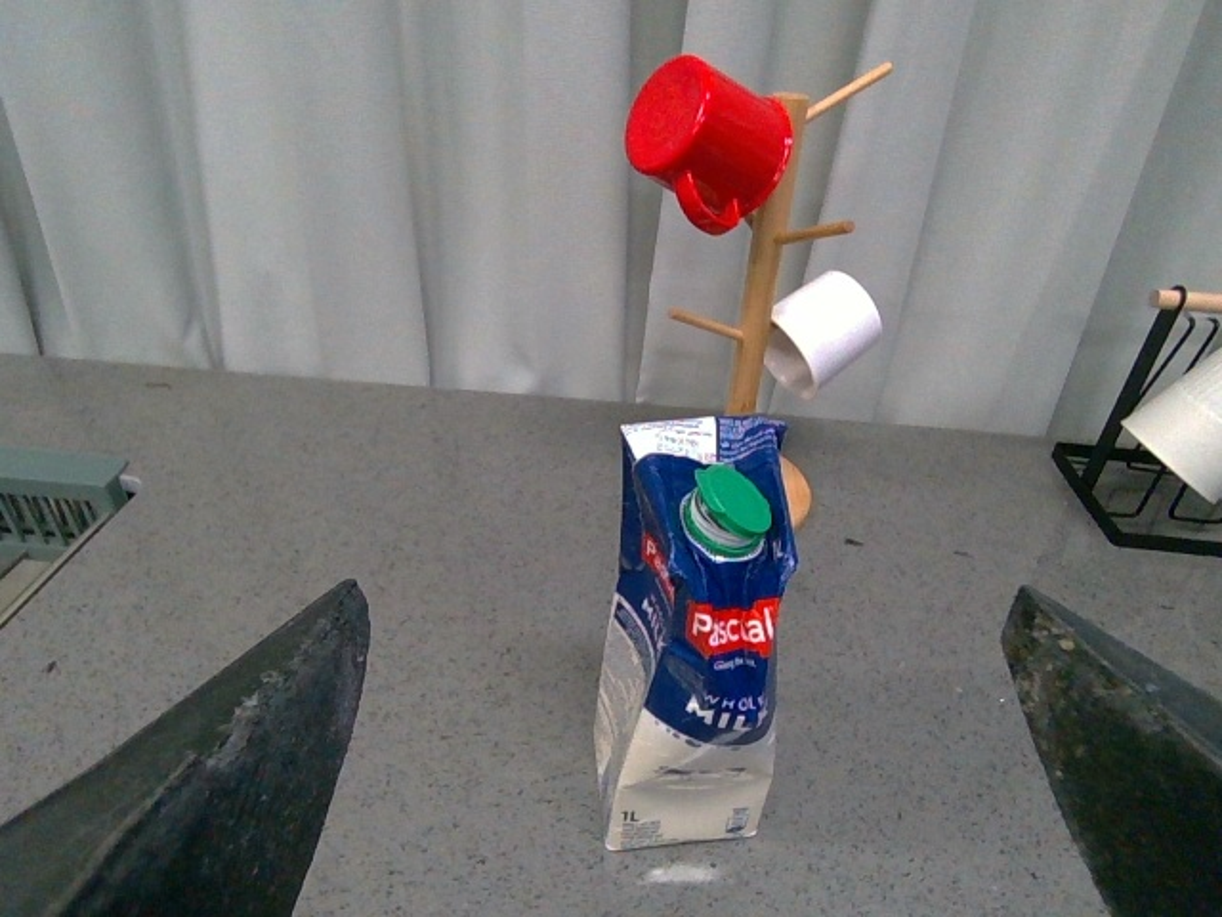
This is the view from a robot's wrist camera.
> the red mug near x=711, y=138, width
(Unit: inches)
3.6 inches
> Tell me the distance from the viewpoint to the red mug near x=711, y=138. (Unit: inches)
15.9 inches
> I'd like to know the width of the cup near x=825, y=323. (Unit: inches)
3.4 inches
